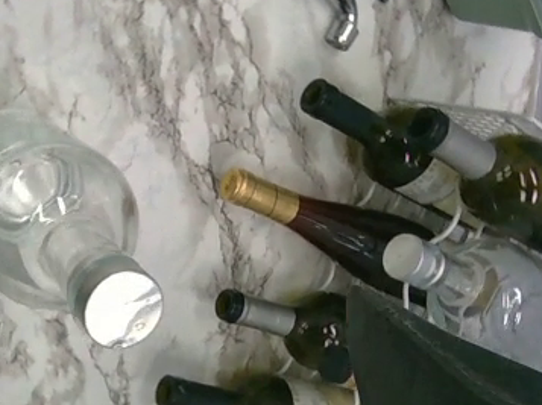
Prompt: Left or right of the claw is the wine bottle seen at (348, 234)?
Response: Right.

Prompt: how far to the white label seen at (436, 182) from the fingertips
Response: 428 millimeters.

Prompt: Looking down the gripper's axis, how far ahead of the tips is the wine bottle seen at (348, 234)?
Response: 248 millimeters.

